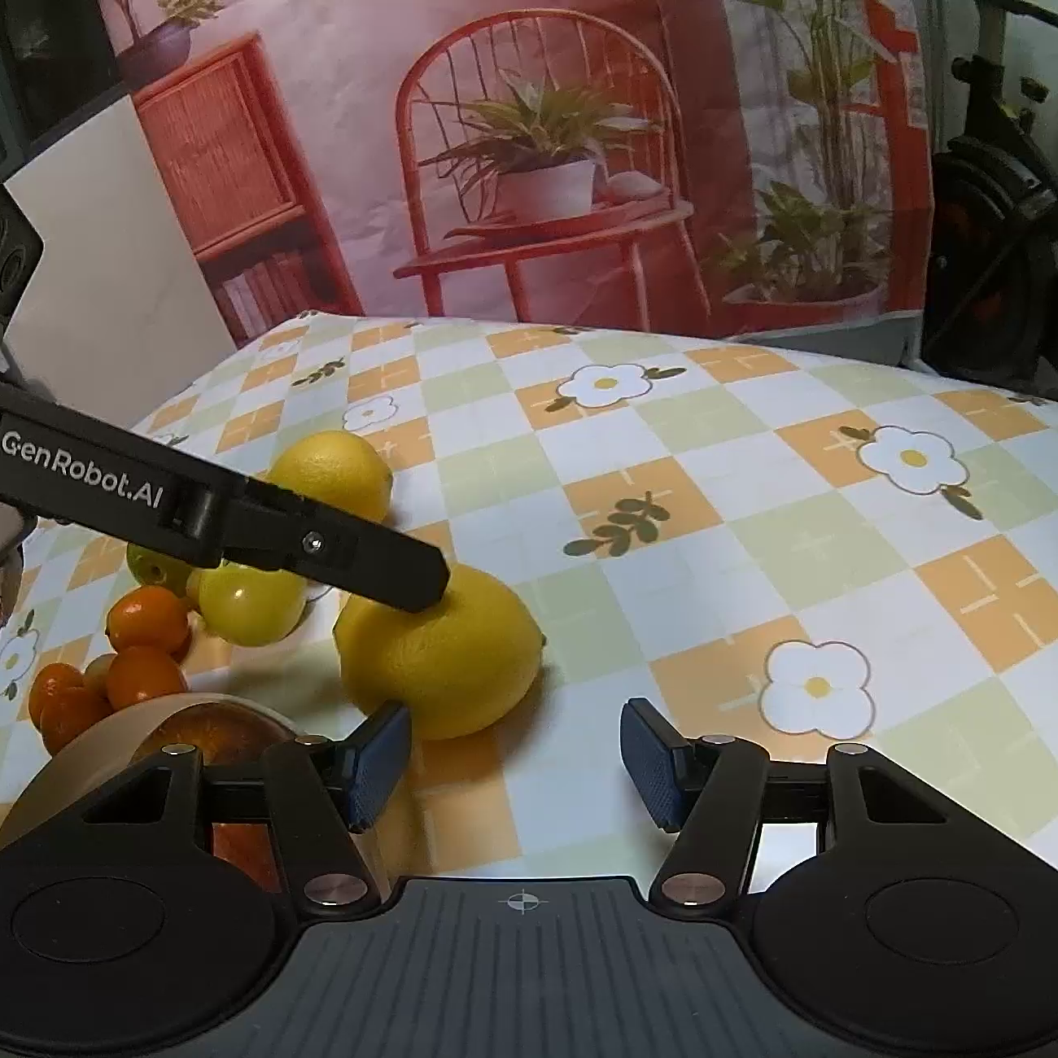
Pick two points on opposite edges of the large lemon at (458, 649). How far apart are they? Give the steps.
Actual span ≈ 5.9 cm
Edge pixels: (343, 685), (537, 625)
Span in pixels = √((537 − 343)² + (685 − 625)²) = 203 px
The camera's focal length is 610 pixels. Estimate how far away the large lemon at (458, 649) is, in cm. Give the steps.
Depth = focal length × actual span ÷ span in pixels = 610 × 5.9 ÷ 203 = 17.7 cm
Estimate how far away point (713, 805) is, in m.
0.075
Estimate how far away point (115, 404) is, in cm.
111.4
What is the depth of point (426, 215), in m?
0.751
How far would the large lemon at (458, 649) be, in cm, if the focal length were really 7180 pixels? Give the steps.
Depth = focal length × actual span ÷ span in pixels = 7180 × 5.9 ÷ 203 = 208.7 cm
